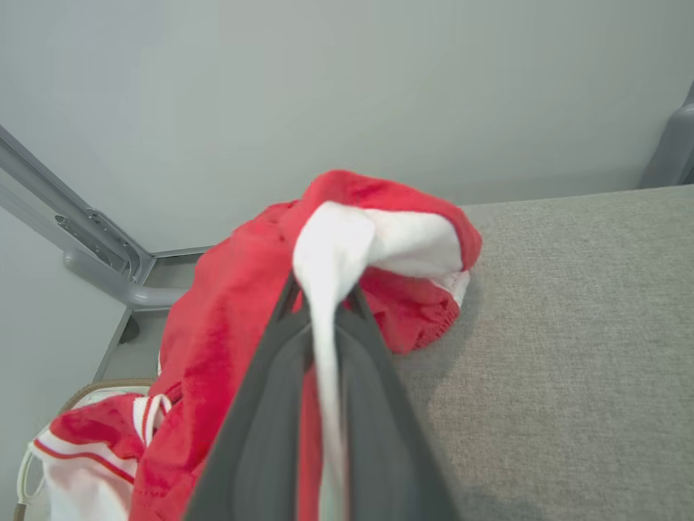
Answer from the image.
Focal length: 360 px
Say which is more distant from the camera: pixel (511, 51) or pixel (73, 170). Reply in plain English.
I'd go with pixel (73, 170).
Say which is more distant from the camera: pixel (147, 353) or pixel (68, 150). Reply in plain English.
I'd go with pixel (147, 353).
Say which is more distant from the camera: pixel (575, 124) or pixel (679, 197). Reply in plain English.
I'd go with pixel (575, 124).
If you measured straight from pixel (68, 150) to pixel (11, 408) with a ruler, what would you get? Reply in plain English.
It's about 42 cm.
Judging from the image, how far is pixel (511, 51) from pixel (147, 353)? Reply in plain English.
It's about 73 cm.
